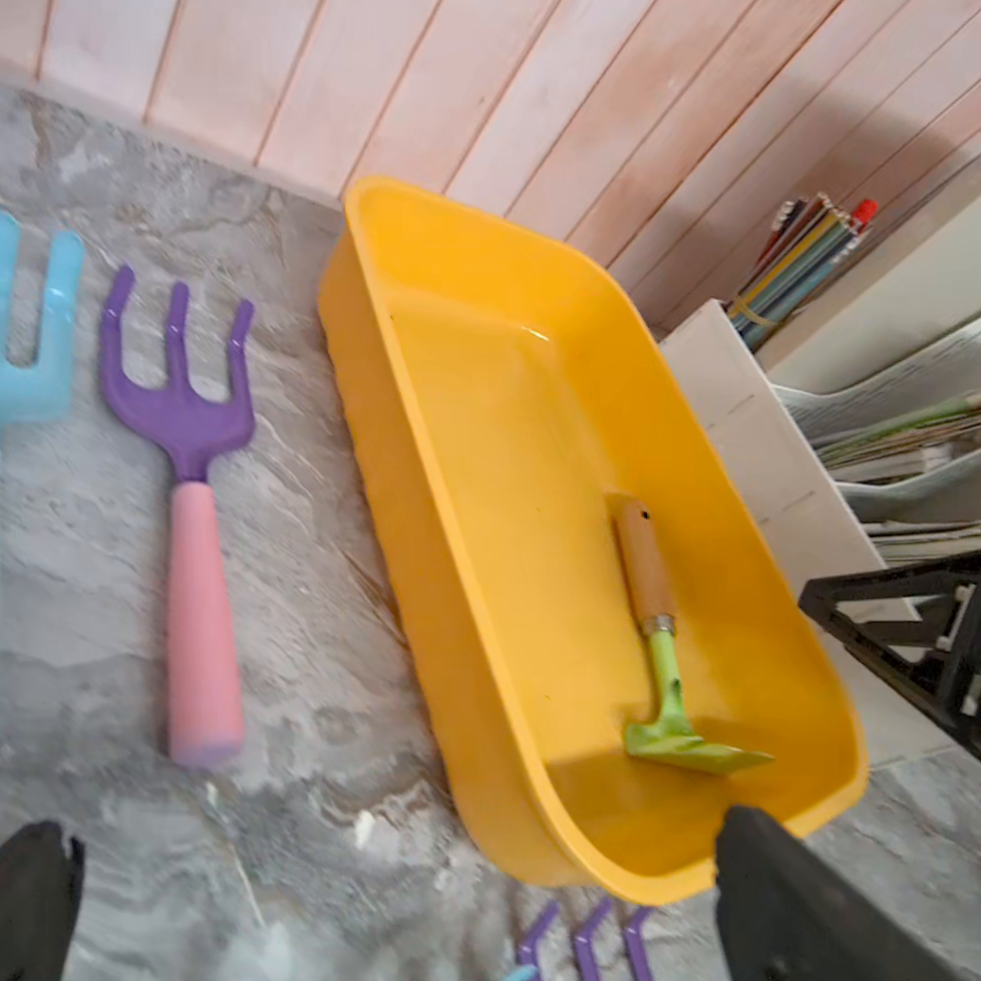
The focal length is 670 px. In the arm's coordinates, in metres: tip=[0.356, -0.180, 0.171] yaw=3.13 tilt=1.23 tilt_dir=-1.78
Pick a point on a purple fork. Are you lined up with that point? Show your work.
Purple fork: at (199, 429)
Where the gripper would land if lowered straight down: (126, 962)
Gap right in the picture: about -0.017 m, after correcting for the viewing angle (in raw pixels, the point is right of the landing spot)
Gap up in the picture: about 0.186 m
Picture right, in the arm's axes = (cos(yaw), sin(yaw)) = (cos(3.13), sin(3.13)) = (-1.000, 0.012)
Picture up, in the arm's axes = (-sin(yaw), cos(yaw)) = (-0.012, -1.000)
Move = gap right * picture right + gap up * picture up = -0.017 * (-1.000, 0.012) + 0.186 * (-0.012, -1.000) = (0.015, -0.186) m
Goal = tip + move = (0.356, -0.180) + (0.015, -0.186) = (0.371, -0.366) m
Length of the move = sqrt(0.015^2 + (-0.186)^2) = 0.187 m
Lined up (within 0.02 m)? 0.187 >= 0.02, so no
